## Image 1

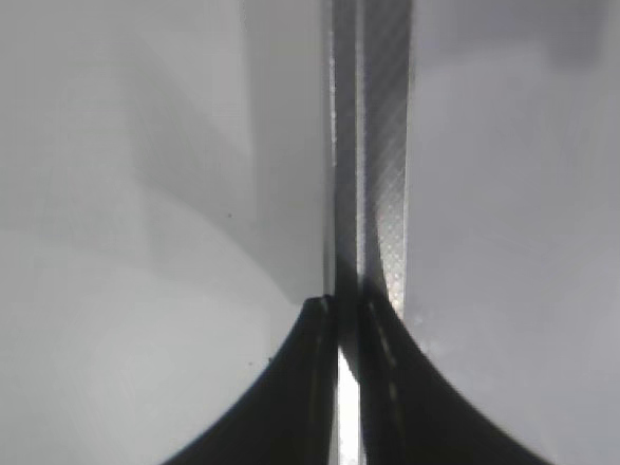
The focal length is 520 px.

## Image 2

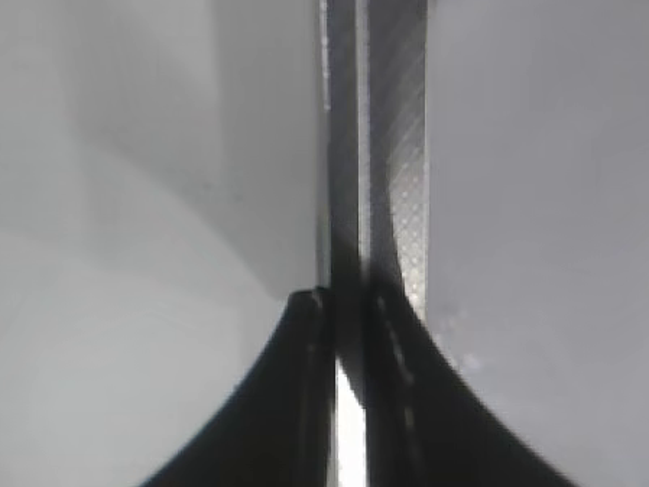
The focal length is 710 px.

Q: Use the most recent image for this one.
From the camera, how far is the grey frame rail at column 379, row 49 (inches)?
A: Around 4.1 inches.
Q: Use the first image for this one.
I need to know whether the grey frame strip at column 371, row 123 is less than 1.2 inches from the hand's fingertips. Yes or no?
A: no
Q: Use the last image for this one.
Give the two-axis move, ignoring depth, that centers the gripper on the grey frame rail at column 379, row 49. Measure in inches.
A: 0.1 inches right and 2.1 inches up should do it.
